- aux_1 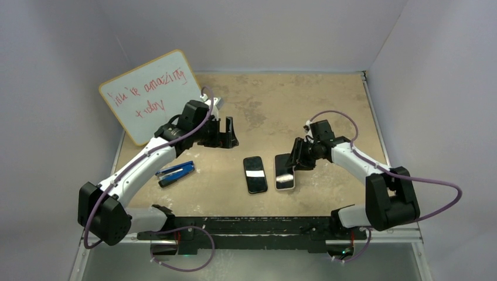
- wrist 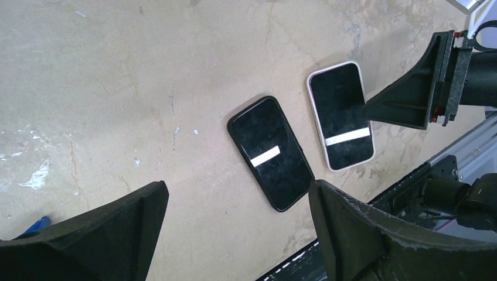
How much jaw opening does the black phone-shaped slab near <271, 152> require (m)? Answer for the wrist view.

Approximately 0.075 m

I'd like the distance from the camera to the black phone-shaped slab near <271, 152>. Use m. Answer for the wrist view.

Approximately 0.327 m

